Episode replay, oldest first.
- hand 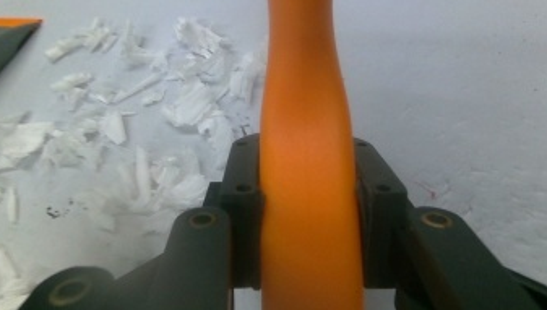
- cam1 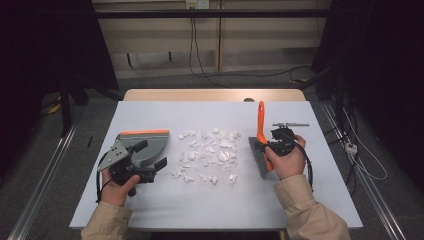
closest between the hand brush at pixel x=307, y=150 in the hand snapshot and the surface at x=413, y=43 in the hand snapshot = the hand brush at pixel x=307, y=150 in the hand snapshot
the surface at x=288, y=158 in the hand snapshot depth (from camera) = 82 mm
